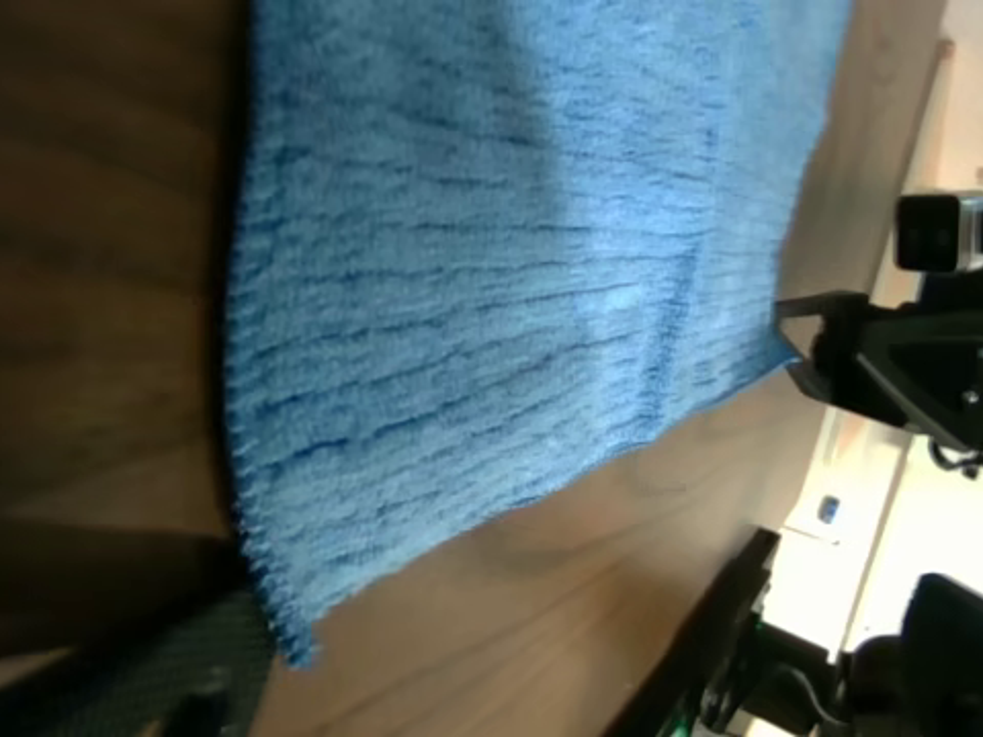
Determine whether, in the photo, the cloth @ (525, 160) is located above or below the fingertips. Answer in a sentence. In the photo, the cloth @ (525, 160) is above the fingertips.
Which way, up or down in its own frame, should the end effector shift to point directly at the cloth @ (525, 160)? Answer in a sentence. To aim directly at the cloth @ (525, 160), the end effector must shift, in its own frame, up.
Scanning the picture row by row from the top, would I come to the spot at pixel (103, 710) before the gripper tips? No.
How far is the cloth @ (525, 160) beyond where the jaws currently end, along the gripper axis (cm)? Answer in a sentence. Ignoring sideways offset, the cloth @ (525, 160) is ahead of the fingertips along the tool axis by 5.8 cm.
